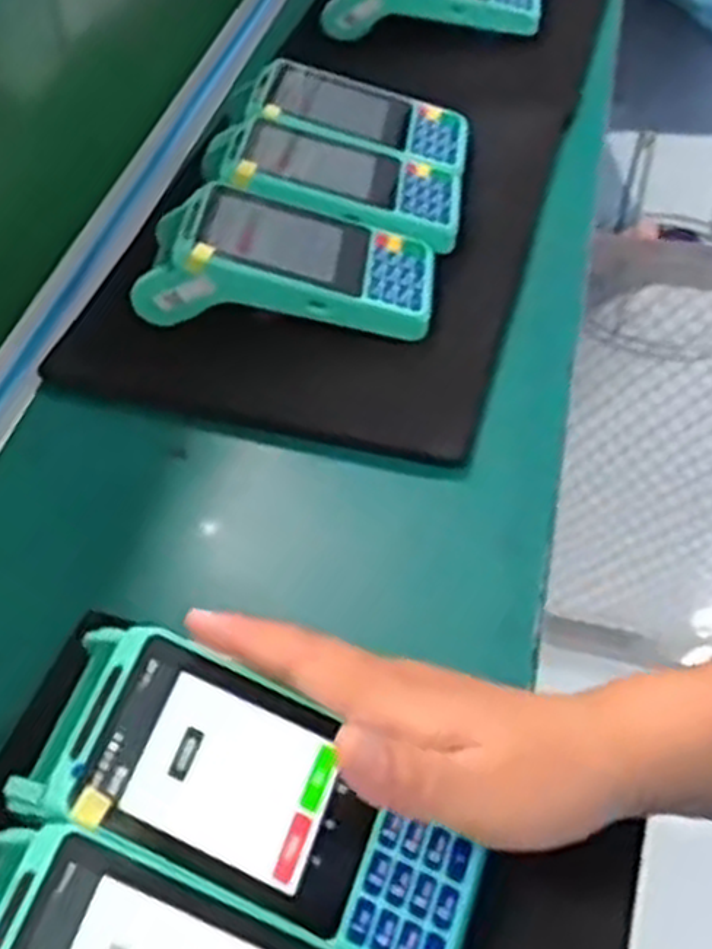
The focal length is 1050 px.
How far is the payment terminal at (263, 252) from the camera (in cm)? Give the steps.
Edge pixels: (134, 281), (433, 301)
True size ≈ 17.6 cm
Size in pixels = √((433 - 134)² + (301 - 281)²) = 300 px
Depth = focal length × true size / size in pixels = 1050 × 17.6 / 300 = 61.6 cm
